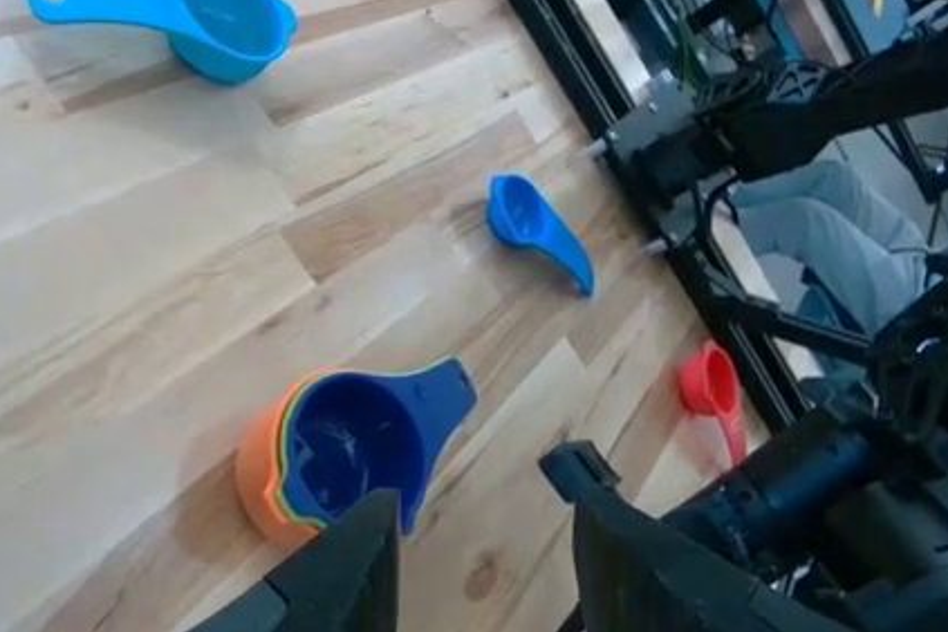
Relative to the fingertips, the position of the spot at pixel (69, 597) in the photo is lower.
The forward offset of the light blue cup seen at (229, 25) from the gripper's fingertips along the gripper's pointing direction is 36.4 centimeters.
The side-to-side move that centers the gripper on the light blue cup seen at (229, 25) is 12.6 centimeters to the left.
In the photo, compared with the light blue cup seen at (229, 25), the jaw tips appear lower.
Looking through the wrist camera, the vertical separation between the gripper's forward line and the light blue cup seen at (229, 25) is 11.5 centimeters up.
